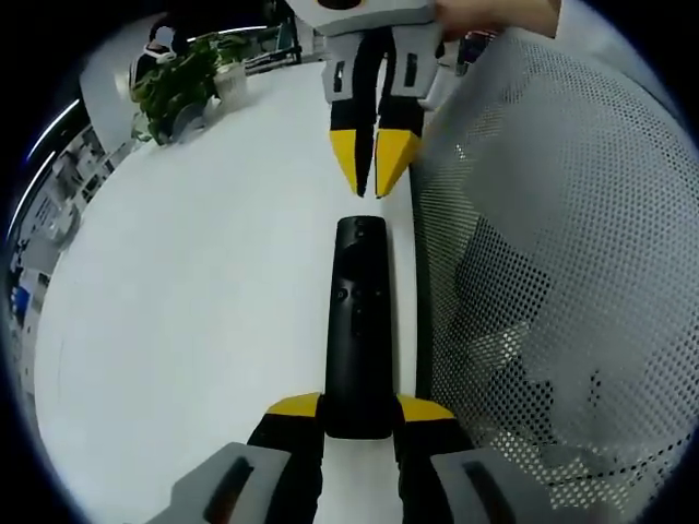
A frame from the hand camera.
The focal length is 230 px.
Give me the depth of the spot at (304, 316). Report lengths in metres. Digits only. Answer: 0.148
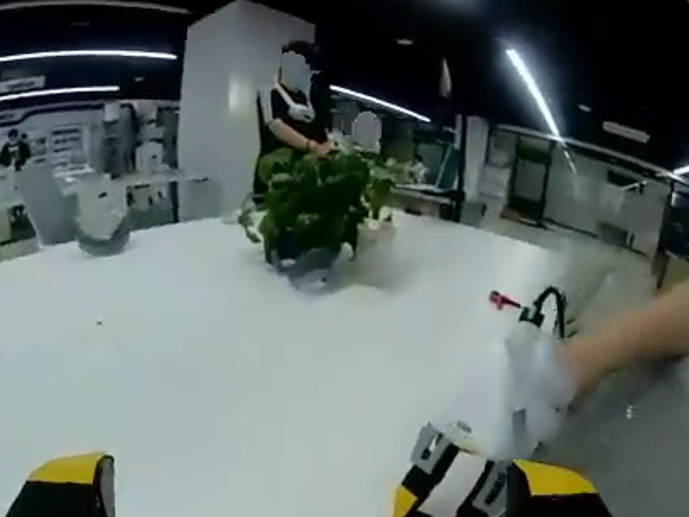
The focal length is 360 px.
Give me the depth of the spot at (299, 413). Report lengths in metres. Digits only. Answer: 0.382
